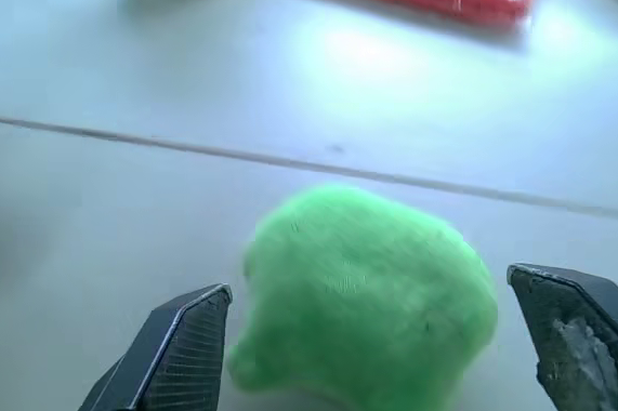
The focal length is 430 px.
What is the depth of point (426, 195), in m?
0.190
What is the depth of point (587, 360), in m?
0.072
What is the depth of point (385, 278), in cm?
11.7
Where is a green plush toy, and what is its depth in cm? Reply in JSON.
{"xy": [368, 296], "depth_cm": 11.1}
